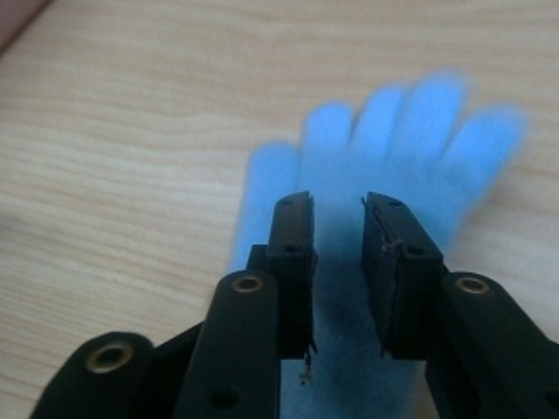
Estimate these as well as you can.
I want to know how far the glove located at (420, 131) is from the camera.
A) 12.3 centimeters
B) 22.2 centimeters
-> A) 12.3 centimeters
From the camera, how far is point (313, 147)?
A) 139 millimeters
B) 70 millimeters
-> A) 139 millimeters
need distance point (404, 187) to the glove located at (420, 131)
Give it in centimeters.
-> 2.2 centimeters.
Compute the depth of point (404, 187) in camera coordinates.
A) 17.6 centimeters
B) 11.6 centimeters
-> B) 11.6 centimeters
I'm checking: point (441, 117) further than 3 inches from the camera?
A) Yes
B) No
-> A) Yes
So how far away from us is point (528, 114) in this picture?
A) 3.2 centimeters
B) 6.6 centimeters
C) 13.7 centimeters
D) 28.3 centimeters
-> C) 13.7 centimeters
